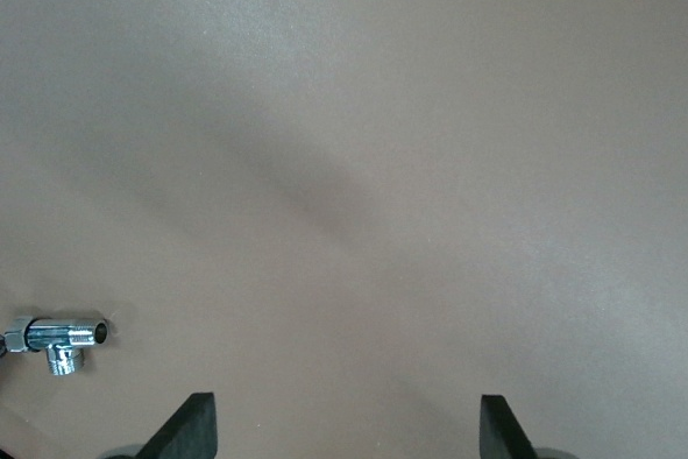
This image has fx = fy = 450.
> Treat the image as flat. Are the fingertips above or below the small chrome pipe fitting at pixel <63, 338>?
The fingertips appear below the small chrome pipe fitting at pixel <63, 338> in the image.
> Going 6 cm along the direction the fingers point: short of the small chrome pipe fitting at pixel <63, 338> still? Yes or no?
yes
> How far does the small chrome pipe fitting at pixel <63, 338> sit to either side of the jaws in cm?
About 19.8 cm left, I think.
